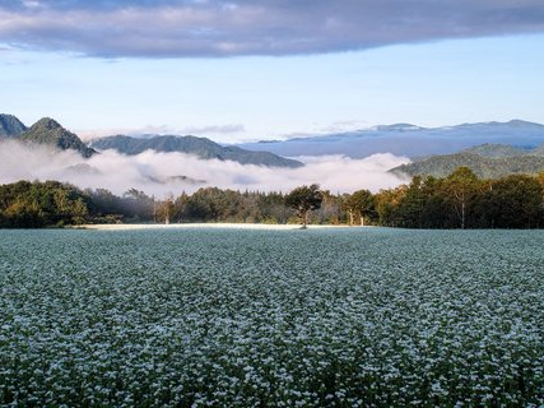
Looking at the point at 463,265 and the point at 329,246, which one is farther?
the point at 329,246

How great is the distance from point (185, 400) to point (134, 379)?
4.80 ft

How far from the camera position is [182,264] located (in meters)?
29.3

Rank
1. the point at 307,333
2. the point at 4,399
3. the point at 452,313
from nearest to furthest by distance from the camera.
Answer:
the point at 4,399 < the point at 307,333 < the point at 452,313

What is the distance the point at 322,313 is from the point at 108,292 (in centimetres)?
791

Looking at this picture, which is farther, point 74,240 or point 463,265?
point 74,240

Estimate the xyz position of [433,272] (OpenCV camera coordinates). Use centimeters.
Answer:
(729, 309, 2733)

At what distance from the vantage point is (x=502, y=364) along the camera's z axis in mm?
12244

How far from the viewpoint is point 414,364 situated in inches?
475

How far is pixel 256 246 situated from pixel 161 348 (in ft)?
95.3

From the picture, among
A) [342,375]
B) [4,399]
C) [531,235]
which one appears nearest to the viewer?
[4,399]

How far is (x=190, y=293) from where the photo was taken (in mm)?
20326

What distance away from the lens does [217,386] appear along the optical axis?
1046cm

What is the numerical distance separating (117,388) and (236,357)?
111 inches

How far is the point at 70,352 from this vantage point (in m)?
12.3

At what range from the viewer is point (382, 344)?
13536 mm

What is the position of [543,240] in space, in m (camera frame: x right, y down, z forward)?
(21.16, 2.85, 47.90)

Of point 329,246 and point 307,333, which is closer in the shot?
point 307,333

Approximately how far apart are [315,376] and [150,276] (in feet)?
49.2

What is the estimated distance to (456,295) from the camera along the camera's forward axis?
20.7 meters

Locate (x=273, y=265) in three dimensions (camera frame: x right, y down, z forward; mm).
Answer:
(48, 3086, 29466)

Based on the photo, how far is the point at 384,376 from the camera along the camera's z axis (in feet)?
36.4

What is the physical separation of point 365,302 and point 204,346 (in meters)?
7.30
